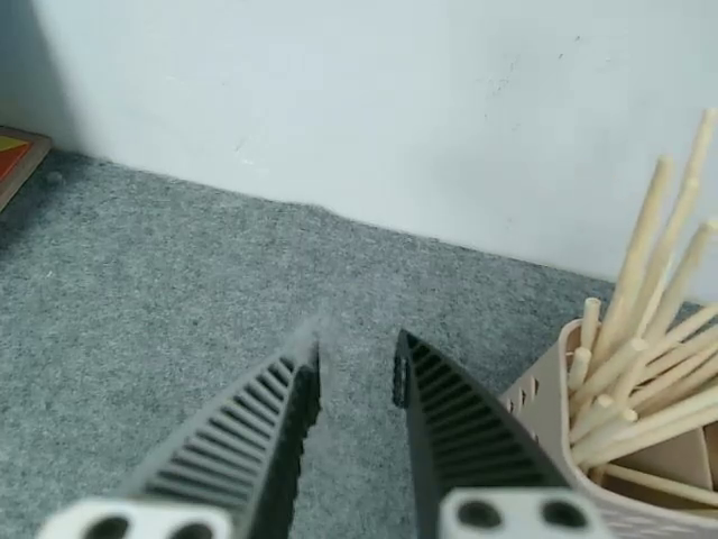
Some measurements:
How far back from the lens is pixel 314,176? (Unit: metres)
0.422 m
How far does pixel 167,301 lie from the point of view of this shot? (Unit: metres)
0.384 m
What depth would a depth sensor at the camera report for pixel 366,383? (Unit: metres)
0.369 m
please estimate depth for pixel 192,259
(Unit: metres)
0.406 m
